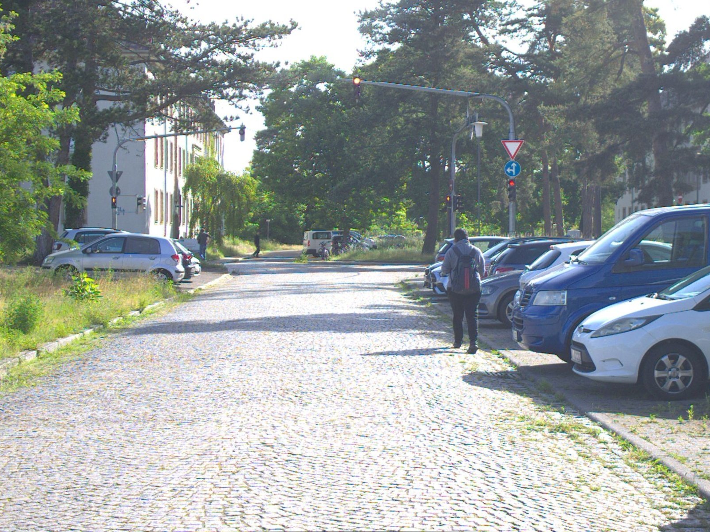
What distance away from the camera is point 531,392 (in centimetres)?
1583

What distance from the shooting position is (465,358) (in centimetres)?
1942

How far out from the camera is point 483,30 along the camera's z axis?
79391 millimetres

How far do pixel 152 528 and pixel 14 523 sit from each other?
81cm

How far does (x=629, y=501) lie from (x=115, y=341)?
45.8 feet

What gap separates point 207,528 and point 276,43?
183ft

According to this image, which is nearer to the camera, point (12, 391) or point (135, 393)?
point (135, 393)

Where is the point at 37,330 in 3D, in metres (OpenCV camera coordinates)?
(-4.34, 0.88, 20.81)

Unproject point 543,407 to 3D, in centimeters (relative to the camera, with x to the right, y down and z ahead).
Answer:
(178, 134, 1442)

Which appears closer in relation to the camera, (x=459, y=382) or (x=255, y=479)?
(x=255, y=479)

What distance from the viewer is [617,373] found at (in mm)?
14911

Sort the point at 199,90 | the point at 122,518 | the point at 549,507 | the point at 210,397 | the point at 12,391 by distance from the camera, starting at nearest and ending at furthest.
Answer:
1. the point at 122,518
2. the point at 549,507
3. the point at 210,397
4. the point at 12,391
5. the point at 199,90

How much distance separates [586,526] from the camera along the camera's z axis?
26.7ft

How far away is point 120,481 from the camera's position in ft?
30.5

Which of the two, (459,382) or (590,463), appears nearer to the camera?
(590,463)

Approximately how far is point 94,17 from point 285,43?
845cm

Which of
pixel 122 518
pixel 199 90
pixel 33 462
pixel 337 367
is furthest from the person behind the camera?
pixel 199 90

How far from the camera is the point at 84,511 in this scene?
8.28 m

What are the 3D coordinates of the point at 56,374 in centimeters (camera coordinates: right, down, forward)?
(-344, 124, 1754)

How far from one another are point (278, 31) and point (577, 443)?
49.6 meters

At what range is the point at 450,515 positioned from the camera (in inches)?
328

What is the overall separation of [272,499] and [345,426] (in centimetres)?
347

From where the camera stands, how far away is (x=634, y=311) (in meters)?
15.3
